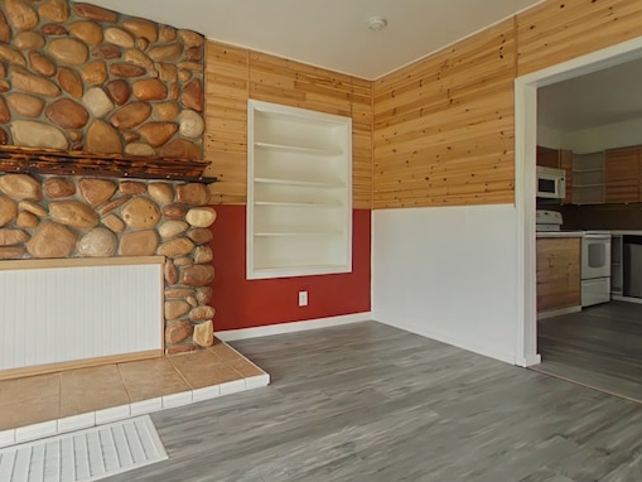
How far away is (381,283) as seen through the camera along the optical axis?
13.7 feet

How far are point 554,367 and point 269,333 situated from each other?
88.4 inches

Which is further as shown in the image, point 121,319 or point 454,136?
point 454,136

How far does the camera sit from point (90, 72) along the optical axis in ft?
8.57

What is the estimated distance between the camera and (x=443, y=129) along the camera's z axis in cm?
346

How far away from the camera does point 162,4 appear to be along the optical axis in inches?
103

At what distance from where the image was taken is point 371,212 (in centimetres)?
428

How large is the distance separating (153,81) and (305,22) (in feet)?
4.13

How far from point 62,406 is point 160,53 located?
98.6 inches

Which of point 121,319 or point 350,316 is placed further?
point 350,316

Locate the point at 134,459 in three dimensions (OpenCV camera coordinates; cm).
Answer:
(-82, 95, 169)

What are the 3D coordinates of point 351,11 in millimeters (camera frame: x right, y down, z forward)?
(215, -1667, 2777)

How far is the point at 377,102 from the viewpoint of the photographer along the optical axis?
4.14 m

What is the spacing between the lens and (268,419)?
209cm

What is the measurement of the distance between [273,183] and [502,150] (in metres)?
1.96

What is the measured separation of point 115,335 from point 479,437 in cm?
233

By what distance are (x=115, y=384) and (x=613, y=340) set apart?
412cm

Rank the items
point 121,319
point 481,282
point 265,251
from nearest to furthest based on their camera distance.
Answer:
point 121,319
point 481,282
point 265,251

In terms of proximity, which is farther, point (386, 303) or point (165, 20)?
point (386, 303)

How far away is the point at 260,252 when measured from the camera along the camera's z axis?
378 centimetres

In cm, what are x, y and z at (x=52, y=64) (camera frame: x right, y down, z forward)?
(-183, -120, 248)

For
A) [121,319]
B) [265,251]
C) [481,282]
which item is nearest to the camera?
[121,319]

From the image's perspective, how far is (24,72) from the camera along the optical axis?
7.84ft
